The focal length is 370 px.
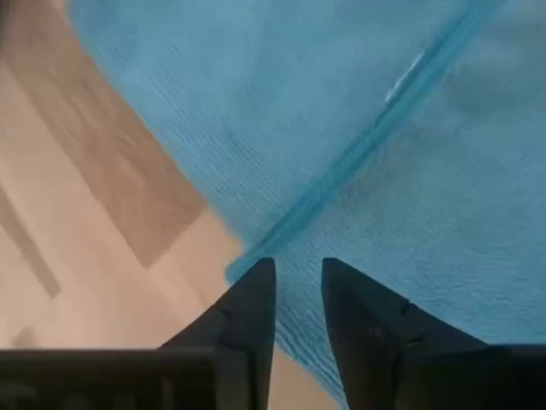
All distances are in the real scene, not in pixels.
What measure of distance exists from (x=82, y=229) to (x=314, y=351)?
12.5cm

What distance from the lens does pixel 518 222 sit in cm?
12.1

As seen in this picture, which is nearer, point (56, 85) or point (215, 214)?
point (215, 214)

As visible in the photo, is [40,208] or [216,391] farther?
[40,208]

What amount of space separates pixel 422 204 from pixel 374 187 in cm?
1.7

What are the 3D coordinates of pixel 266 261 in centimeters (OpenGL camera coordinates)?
(-0.2, -1.5, -10.1)

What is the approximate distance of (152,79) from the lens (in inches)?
6.80

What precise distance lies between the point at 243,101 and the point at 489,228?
104mm

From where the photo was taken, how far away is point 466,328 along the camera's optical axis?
12.1 cm

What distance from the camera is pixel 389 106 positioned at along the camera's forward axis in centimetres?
13.7

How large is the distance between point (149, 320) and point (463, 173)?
0.14 metres

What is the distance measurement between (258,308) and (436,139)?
0.310ft

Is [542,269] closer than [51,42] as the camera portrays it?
Yes

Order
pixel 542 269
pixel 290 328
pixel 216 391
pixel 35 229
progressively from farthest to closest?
pixel 35 229 → pixel 290 328 → pixel 542 269 → pixel 216 391

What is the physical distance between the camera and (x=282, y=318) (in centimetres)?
14.2

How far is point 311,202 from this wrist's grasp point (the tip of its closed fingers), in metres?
0.04

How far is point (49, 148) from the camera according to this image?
19.2 cm

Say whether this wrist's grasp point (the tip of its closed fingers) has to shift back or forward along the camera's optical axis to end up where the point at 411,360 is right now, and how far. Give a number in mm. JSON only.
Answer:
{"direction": "back", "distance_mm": 51}

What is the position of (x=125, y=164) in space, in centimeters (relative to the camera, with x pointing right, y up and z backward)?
(-7.1, 2.0, -17.6)

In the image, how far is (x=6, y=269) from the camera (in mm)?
191

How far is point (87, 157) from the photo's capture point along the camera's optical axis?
18.4 centimetres

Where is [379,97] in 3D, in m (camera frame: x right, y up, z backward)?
(0.040, 0.040, -0.139)

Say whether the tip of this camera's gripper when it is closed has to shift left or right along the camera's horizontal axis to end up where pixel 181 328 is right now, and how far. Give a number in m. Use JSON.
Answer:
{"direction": "left", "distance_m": 0.047}

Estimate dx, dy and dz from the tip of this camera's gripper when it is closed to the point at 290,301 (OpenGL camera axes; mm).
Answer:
(-1, -18, -32)

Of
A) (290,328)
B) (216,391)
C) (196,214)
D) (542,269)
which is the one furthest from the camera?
(196,214)

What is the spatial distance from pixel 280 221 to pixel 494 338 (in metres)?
0.08

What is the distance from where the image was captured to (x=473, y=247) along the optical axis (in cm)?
12.3
